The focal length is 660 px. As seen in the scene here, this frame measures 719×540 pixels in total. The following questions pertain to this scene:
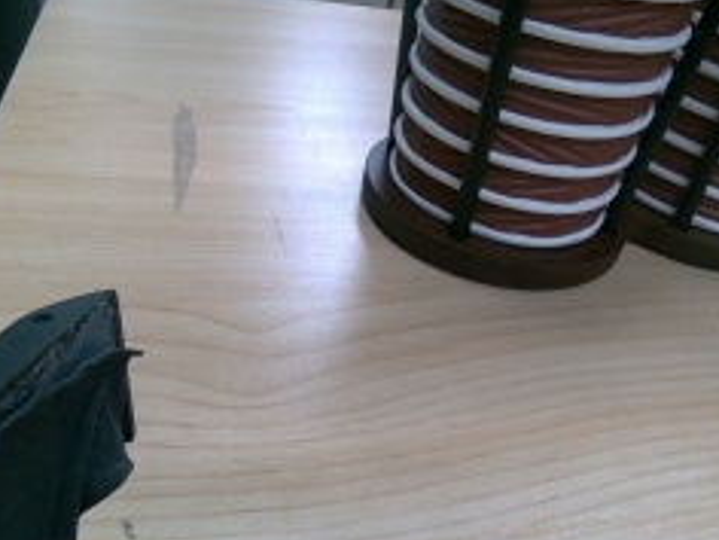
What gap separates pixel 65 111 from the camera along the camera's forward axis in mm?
290

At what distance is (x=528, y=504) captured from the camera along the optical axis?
160 millimetres

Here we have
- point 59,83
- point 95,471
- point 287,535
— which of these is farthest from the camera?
point 59,83

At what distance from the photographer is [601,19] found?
0.617 feet

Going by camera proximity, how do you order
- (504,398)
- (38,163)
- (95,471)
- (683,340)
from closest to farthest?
(95,471) → (504,398) → (683,340) → (38,163)

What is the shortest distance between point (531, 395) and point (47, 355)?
0.147m

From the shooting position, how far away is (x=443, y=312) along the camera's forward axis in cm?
21.7

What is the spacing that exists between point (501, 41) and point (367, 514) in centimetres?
13.4

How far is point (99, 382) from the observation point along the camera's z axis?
0.081m

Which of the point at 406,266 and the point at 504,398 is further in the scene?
the point at 406,266

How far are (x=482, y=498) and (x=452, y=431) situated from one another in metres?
0.021

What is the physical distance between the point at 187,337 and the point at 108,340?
0.339 ft

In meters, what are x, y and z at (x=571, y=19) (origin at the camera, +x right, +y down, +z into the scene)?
(0.059, -0.070, 0.188)

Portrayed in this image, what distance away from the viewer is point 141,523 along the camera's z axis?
141mm

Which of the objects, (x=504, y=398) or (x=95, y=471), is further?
(x=504, y=398)

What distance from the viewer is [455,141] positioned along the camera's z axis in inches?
8.76

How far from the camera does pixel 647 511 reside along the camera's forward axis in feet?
0.536

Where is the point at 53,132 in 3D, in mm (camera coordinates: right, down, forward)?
(-124, -55, 274)

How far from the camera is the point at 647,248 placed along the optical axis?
273 millimetres

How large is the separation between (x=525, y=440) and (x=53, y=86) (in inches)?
10.28

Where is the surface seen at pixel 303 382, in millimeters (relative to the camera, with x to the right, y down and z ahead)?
(-15, 31, 182)
